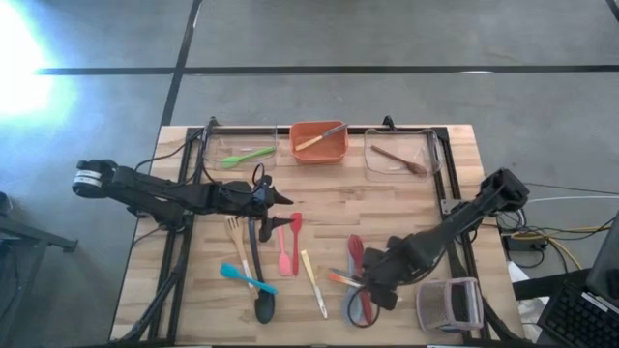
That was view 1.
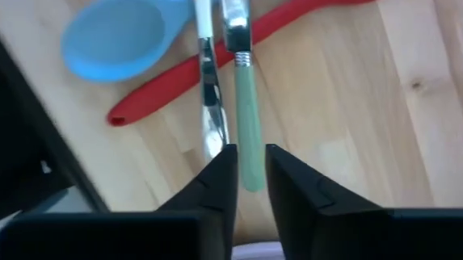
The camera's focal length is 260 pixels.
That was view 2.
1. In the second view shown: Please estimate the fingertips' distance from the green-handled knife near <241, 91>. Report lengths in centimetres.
Distance is 8.1 centimetres.
